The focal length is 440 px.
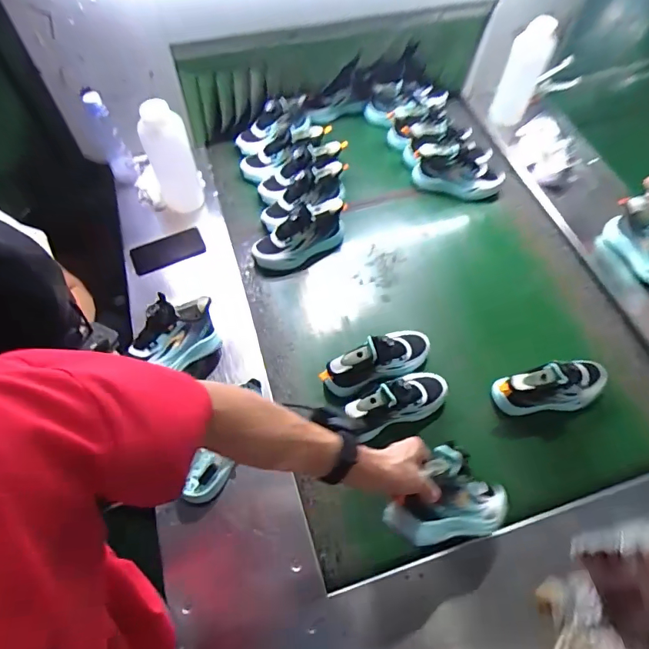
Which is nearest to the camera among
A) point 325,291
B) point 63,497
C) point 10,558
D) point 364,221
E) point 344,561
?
point 10,558

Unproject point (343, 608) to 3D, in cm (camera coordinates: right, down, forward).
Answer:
(2.9, 43.5, 67.8)

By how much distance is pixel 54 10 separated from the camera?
87.2 centimetres

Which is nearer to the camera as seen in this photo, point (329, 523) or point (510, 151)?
point (329, 523)

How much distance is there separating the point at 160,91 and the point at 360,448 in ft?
3.19

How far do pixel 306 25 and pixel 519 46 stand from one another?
543mm

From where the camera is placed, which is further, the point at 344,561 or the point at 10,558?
the point at 344,561

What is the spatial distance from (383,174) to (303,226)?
357mm

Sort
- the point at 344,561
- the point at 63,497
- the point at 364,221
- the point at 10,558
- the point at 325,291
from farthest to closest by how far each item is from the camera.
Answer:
the point at 364,221 > the point at 325,291 > the point at 344,561 > the point at 63,497 > the point at 10,558

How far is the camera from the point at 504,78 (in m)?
1.23

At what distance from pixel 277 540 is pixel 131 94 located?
0.99 metres

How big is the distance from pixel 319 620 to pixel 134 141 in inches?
44.53

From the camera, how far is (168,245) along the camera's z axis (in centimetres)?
104.0

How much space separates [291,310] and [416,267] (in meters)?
0.33

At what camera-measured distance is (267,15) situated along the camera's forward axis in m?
0.97

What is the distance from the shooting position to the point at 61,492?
0.22m

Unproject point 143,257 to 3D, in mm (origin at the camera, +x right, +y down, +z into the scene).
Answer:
(-418, -155, 1021)

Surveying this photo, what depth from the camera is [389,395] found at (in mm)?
763

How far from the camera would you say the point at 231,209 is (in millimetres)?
1103

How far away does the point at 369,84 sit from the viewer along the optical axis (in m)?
1.23

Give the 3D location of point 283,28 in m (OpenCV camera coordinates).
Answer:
(-0.095, -0.683, 1.019)

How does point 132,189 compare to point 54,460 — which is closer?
point 54,460

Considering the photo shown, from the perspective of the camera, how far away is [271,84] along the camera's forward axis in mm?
1181
